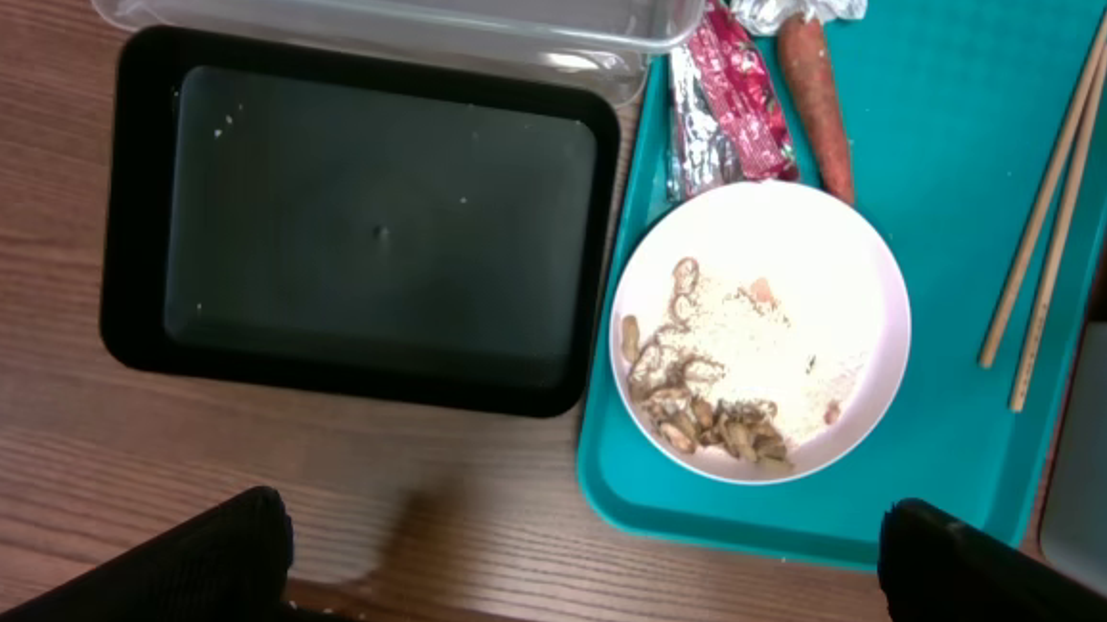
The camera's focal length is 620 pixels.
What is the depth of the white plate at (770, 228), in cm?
38.2
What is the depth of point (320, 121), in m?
0.369
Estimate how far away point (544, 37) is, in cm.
29.0
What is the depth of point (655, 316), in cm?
38.7
